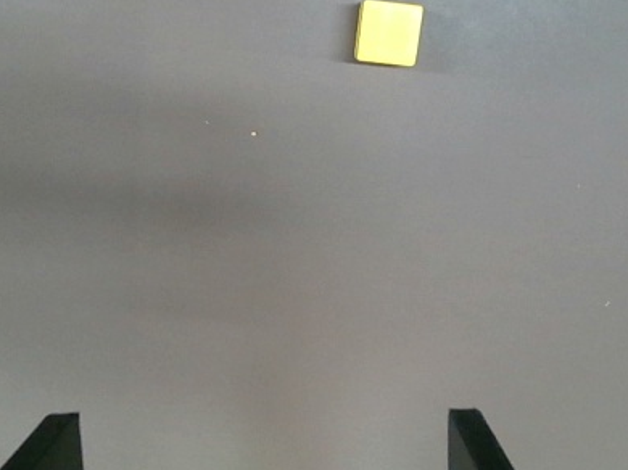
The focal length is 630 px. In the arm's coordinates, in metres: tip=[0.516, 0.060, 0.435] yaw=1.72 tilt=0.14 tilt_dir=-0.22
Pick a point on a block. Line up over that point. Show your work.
Block: at (390, 31)
Spot straight below the gripper: (313, 144)
Offset right in the image ≈ 0.067 m
Offset up in the image ≈ 0.102 m
Image right, in the arm's axes = (cos(yaw), sin(yaw)) = (cos(1.72), sin(1.72)) = (-0.149, 0.989)
Image up, in the arm's axes = (-sin(yaw), cos(yaw)) = (-0.989, -0.149)
Move = offset right × image right + offset up × image up = 0.067 × (-0.149, 0.989) + 0.102 × (-0.989, -0.149) = (-0.111, 0.051) m
Goal = tip + move = (0.516, 0.060) + (-0.111, 0.051) = (0.405, 0.111) m
Length of the move = √((-0.111)² + 0.051²) = 0.122 m
Lined up to begin with (within 0.02 m)? 0.122 ≥ 0.02, so no
